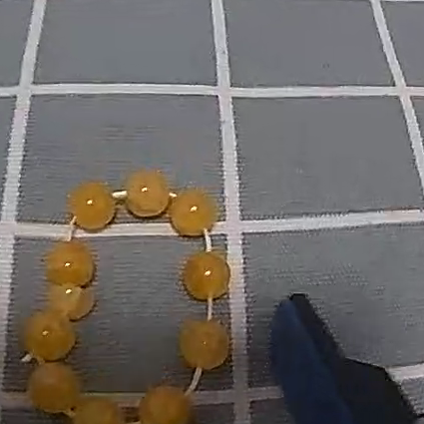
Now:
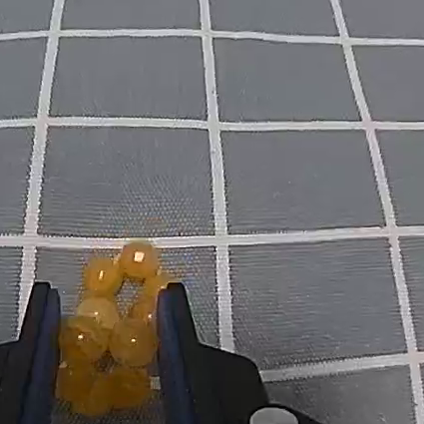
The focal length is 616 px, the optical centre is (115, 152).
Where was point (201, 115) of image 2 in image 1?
[209, 80]
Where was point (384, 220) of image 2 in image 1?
[423, 202]
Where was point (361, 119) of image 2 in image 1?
[394, 84]
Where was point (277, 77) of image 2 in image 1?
[297, 36]
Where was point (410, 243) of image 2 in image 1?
out of view
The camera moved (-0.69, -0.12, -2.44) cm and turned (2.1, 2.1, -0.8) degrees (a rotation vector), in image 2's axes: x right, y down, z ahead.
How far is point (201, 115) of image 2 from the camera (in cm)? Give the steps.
Match in image 1: (209, 80)
Lens distortion: small
With the camera's turn undone = (209, 80) rotated by (-2.1, -2.1, 0.8) degrees = (187, 104)
Disparity in x = 187 − 201 = -14 px
Pixels from centre = 187 − 115 = 72 px
Depth = (focal length × move right − pixels from centre × move ahead) ÷ disparity = (616 × (-0.69) − 72 × (-2.44)) ÷ (-14) = (-425.04 − (-175.68)) ÷ (-14) = -249.36 ÷ (-14) = 17.8 cm
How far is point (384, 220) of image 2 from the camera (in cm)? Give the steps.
Match in image 1: (423, 202)
Lens distortion: too large to triangulate
Estimated depth ≈ 16.2 cm
